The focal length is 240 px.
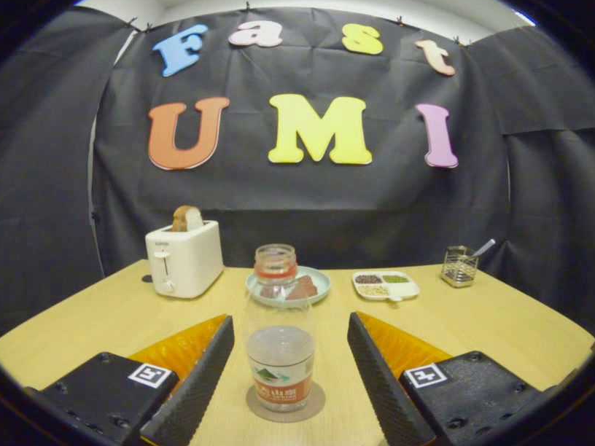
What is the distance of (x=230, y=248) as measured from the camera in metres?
0.736

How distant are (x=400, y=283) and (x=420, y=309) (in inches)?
4.32

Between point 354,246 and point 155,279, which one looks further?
point 354,246

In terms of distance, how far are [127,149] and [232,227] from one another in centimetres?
54.0

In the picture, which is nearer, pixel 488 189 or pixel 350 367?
pixel 350 367

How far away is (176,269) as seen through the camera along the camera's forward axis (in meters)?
0.458

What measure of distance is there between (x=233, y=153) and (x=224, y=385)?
27.61 inches

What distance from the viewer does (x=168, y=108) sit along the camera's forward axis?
2.171ft

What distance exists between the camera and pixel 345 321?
16.22 inches

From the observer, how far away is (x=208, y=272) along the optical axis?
56.8 centimetres

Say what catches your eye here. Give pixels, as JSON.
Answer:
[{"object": "table", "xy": [474, 328]}, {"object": "bottle", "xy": [280, 337]}, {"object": "small wire-mesh holder", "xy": [459, 267]}, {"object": "round pale-green plate", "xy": [319, 286]}]

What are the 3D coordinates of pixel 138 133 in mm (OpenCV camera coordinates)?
(-589, -382, 659)

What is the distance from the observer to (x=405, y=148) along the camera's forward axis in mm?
707

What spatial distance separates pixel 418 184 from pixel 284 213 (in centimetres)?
47.0

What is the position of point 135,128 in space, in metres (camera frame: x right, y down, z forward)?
(-0.603, -0.409, 0.654)

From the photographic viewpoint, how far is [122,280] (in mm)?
514

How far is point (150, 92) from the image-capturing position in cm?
64.6

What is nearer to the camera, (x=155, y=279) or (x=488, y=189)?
(x=155, y=279)
